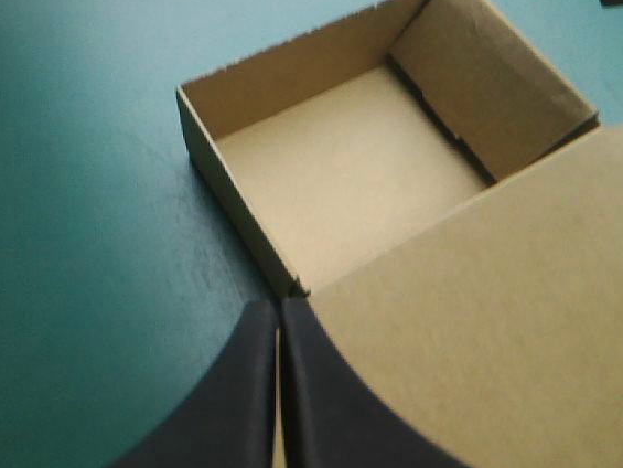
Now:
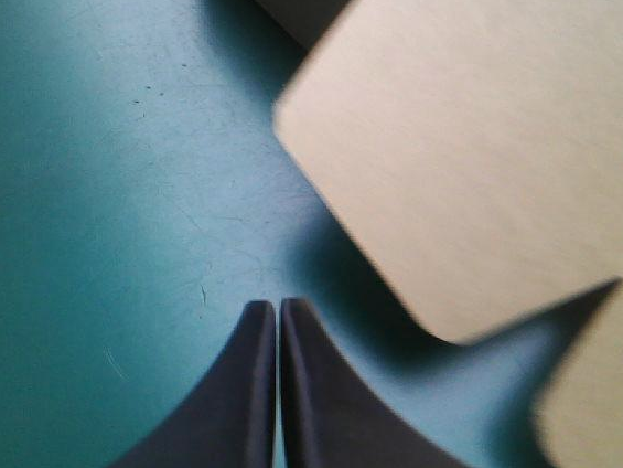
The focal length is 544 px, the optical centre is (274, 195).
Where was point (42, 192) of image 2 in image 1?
[65, 426]
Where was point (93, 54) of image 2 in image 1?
[104, 287]
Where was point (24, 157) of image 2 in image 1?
[51, 391]
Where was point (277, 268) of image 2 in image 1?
out of view
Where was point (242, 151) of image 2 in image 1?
hidden
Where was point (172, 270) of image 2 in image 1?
out of view
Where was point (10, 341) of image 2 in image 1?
out of view
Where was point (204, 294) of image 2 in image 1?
out of view
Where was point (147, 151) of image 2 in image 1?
[146, 386]
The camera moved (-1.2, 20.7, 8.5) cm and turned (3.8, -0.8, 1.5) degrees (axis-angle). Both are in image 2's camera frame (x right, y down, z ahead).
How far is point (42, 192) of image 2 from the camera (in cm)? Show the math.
Same point in image 1: (65, 426)
Lens distortion: small
With the camera's turn undone = (65, 426) rotated by (-3.8, 0.8, -1.5) degrees = (74, 474)
Disparity in y = 474 - 192 = 282 px
Pixels from centre = 474 - 195 = 279 px
Depth = (focal length × move down - pixels from centre × move ahead) / disparity = (544 × 20.7 - 279 × 8.5) / 282 = (11260.8 - 2371.5) / 282 = 8889.3 / 282 = 31.5 cm
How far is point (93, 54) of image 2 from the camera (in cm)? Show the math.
Same point in image 1: (104, 287)
Lens distortion: small
With the camera's turn undone = (104, 287) rotated by (-3.8, 0.8, -1.5) degrees = (113, 329)
Disparity in y = 329 - 54 = 275 px
Pixels from centre = 329 - 195 = 134 px
Depth = (focal length × move down - pixels from centre × move ahead) / disparity = (544 × 20.7 - 134 × 8.5) / 275 = (11260.8 - 1139) / 275 = 10121.8 / 275 = 36.8 cm
